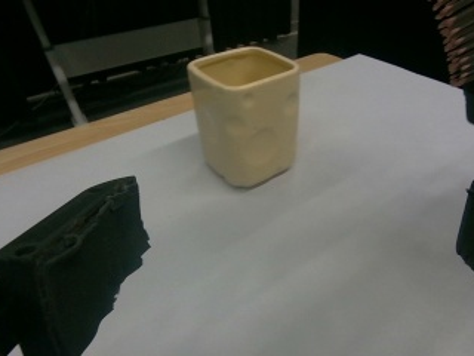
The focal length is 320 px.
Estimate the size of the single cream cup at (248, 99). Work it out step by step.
Actual size: about 13.6 cm
Endpoints: (239, 48), (264, 182)
Size in pixels = sqrt((264 - 239)^2 + (182 - 48)^2) = 136 px
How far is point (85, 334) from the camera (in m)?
0.065
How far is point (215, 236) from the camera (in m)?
0.280
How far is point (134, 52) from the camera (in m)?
1.609
